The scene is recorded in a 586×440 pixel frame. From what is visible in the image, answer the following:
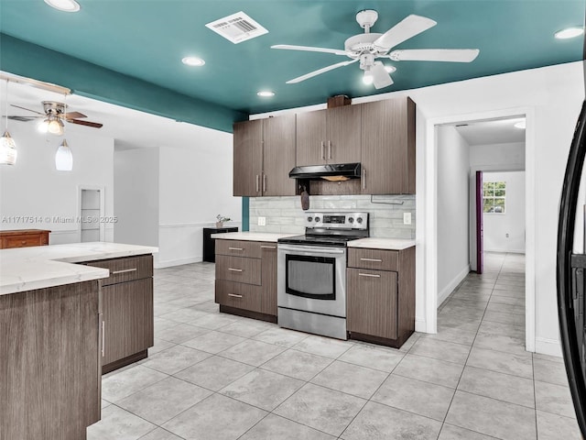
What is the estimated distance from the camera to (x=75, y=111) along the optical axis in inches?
195

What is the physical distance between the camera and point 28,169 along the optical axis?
5816 mm

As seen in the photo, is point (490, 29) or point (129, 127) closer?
point (490, 29)

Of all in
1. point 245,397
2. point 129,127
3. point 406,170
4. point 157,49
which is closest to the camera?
point 245,397

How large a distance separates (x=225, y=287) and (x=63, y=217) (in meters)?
3.91

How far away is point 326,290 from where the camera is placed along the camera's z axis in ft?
11.2

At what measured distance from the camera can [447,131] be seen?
497 cm

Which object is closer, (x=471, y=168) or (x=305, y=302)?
(x=305, y=302)

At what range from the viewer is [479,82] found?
3336 mm

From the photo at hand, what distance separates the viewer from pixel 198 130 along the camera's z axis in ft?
19.4

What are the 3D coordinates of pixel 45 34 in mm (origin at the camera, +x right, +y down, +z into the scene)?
(-1715, -1284, 2555)

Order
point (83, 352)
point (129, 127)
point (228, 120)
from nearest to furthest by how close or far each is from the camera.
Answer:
point (83, 352) < point (228, 120) < point (129, 127)

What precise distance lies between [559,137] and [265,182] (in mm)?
2767

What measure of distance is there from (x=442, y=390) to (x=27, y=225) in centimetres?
624

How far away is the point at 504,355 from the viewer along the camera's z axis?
3043mm

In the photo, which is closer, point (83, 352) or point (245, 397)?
point (83, 352)

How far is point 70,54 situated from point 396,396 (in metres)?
3.48

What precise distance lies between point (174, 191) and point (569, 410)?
714 cm

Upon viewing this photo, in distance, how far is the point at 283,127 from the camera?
4.05m

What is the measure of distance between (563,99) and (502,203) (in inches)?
309

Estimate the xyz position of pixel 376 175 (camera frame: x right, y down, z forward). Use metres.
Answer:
(0.80, -0.42, 3.51)

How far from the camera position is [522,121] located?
502 cm

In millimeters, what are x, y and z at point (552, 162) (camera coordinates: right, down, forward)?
(2135, -471, 3035)
